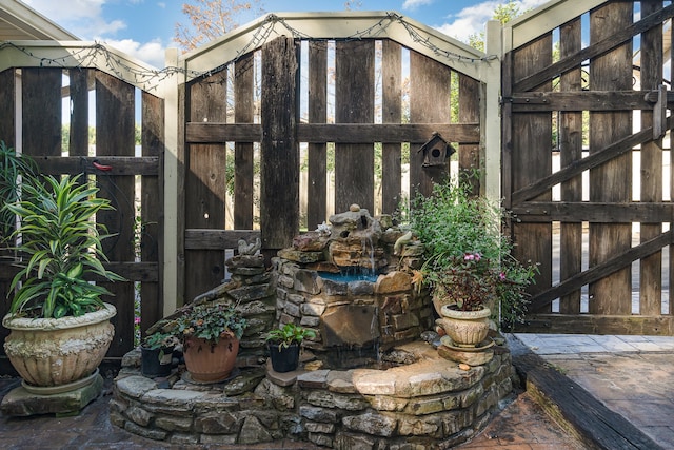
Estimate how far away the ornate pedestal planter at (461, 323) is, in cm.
254.3
